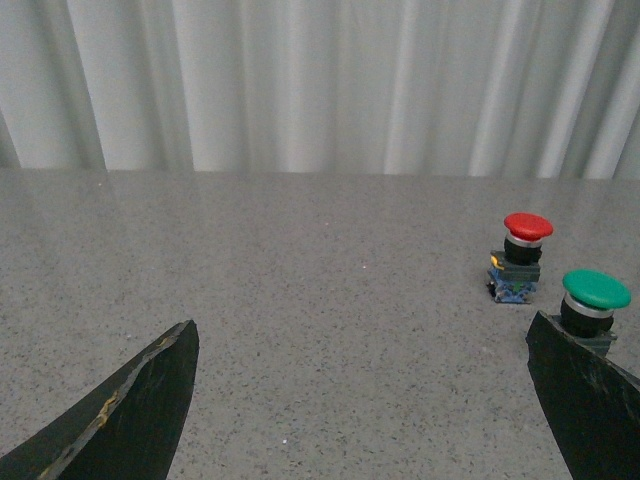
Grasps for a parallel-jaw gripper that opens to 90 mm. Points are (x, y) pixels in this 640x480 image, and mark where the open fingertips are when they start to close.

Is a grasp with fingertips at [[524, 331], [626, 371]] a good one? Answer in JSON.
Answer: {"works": false, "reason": "misses"}

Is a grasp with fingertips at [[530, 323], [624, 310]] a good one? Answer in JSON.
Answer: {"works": true}

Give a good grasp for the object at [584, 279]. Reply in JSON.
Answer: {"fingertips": [[535, 301], [634, 340]]}

